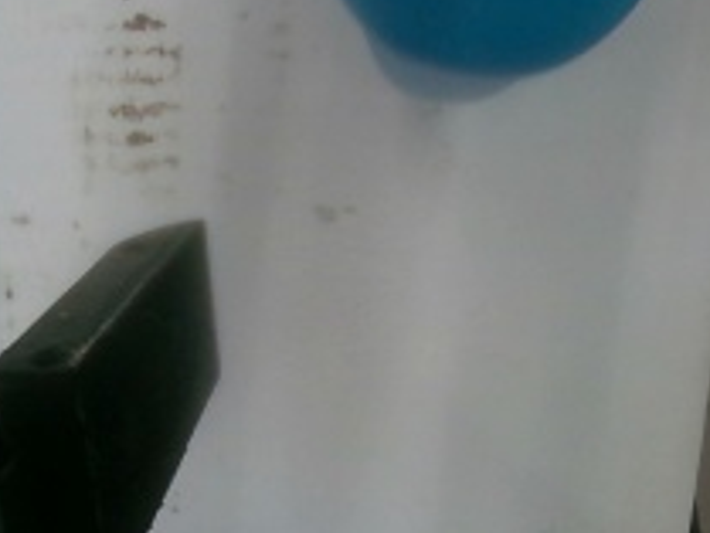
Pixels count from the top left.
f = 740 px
Q: Work out how far the surface at (x=623, y=422) is from the camera's viewpoint. Answer in a sentence.
A: I'd say 30.3 centimeters.
Q: Compare the depth of the surface at (x=157, y=460) and the surface at (x=412, y=185); which is closer to the camera? Answer in a sentence.
A: It looks like the surface at (x=157, y=460) is nearer.
Q: How far is the surface at (x=157, y=460) located from the surface at (x=195, y=456)? Tell me briefly.
A: Somewhere around 24.7 centimeters.
Q: I need the actual distance from the surface at (x=256, y=164) to the surface at (x=412, y=185), not the on-screen one. Tell me briefly.
A: ~6.3 centimeters
Q: Please report the distance between the lens and the surface at (x=117, y=110). Tell me briefly.
A: Somewhere near 30.0 centimeters.
Q: Taking 14 centimeters as the threshold, is the surface at (x=256, y=164) beyond it from the camera?
A: yes
